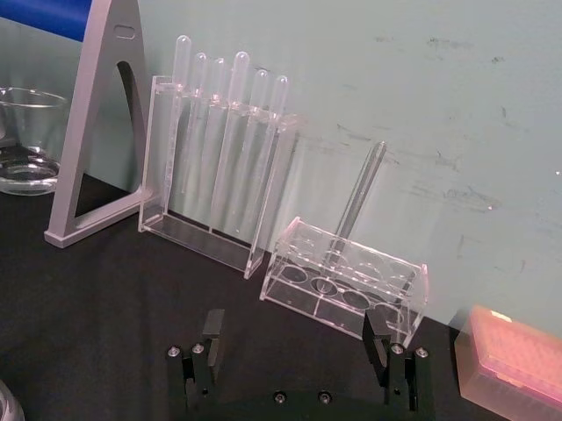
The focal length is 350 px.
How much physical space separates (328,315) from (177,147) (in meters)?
0.28

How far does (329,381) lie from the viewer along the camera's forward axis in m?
0.30

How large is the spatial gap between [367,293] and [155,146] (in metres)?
0.30

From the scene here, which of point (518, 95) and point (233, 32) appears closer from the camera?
point (518, 95)

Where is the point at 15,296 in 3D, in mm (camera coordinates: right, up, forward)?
(-228, -74, 297)

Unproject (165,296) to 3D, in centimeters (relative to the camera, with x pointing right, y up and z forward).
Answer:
(-11.2, -8.4, 34.1)

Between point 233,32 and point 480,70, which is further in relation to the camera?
point 233,32

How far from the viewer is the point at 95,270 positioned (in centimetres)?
34.8

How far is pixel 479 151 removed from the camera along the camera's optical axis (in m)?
0.34

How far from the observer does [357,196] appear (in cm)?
39.6

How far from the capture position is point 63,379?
0.796ft

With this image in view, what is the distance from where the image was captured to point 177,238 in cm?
42.8

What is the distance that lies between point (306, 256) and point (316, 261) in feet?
0.04

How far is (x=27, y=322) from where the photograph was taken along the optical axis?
27.7cm

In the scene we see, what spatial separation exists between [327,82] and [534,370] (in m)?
0.33

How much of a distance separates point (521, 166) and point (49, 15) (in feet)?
1.60

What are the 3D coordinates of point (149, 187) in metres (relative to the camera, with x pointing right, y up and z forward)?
(-0.155, 0.028, 0.415)

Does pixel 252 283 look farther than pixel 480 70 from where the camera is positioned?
Yes

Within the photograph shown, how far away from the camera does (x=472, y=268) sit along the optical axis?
1.235ft

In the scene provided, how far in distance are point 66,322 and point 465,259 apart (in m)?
0.39

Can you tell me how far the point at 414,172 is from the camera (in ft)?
1.20
